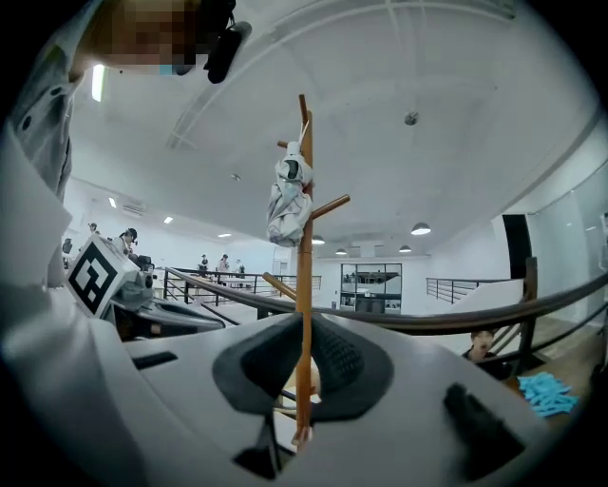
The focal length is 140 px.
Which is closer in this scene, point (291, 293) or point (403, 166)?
point (291, 293)

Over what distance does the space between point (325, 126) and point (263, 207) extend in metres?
3.227

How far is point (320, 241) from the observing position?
4.807 metres

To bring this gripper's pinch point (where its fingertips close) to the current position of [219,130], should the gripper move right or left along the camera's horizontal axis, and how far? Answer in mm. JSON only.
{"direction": "left", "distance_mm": 1685}

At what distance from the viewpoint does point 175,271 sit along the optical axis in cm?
189.2

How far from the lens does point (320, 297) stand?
802.3 cm

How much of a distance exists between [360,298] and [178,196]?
355.44 inches

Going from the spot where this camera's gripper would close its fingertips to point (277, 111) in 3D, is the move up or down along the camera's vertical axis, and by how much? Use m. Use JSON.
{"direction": "up", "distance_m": 2.289}

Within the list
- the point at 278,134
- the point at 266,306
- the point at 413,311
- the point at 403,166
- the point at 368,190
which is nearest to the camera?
the point at 266,306

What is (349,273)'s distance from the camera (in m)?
7.985

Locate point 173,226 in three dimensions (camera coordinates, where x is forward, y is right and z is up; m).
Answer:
(5.550, -6.440, 0.776)

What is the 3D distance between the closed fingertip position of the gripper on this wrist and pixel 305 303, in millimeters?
168

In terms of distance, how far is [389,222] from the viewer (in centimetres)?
552.8

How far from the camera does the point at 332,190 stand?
13.834 feet

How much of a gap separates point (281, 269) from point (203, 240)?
4.436 metres

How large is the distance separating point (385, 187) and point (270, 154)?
3.252m

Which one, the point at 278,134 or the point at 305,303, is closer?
the point at 305,303

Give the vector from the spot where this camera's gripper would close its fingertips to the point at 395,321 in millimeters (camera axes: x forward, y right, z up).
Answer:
(407, 400, -286)

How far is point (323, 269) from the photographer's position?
8.359 m

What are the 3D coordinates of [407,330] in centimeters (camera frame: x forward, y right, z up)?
(47.2, 43.1, -37.0)

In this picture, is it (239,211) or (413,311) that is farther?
(413,311)

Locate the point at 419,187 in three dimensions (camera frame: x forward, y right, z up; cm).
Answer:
(334.0, 330.6, 158.2)

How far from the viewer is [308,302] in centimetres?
26.3

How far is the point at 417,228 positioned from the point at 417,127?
2.421 meters

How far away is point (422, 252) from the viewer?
5.620 meters

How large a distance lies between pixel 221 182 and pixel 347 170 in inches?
131.74

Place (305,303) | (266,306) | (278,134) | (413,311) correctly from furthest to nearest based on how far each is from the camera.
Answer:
(413,311) → (278,134) → (266,306) → (305,303)
